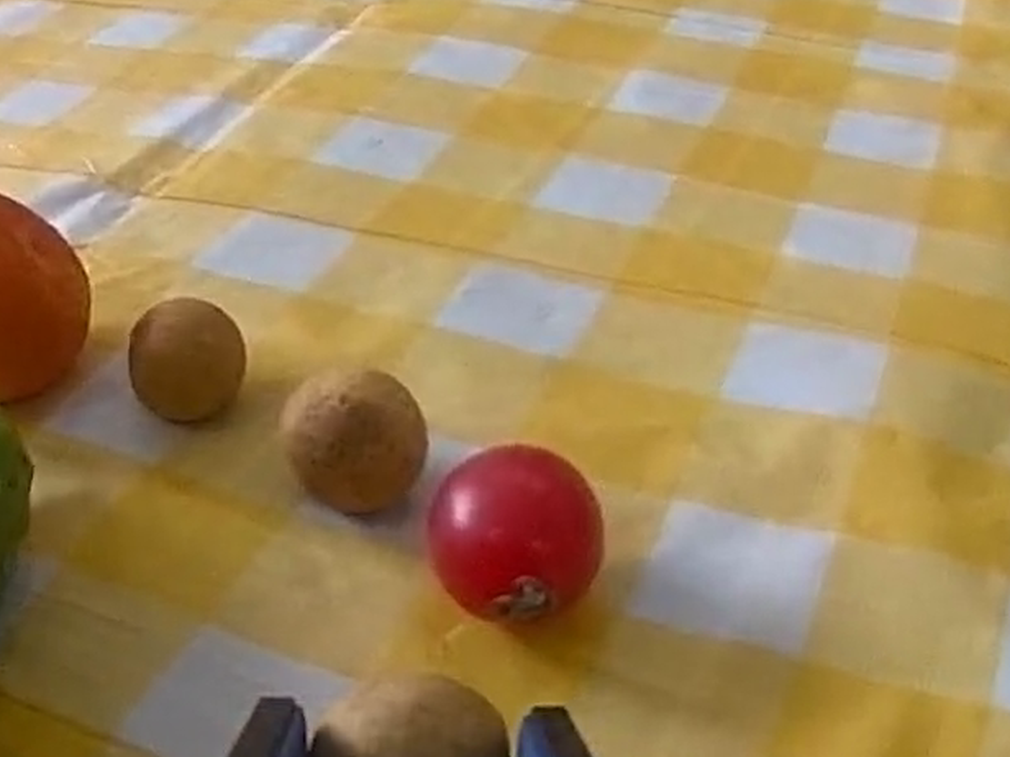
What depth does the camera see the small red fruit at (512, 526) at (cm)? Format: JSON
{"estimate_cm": 19.1}
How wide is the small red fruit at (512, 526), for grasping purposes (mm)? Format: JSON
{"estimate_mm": 28}
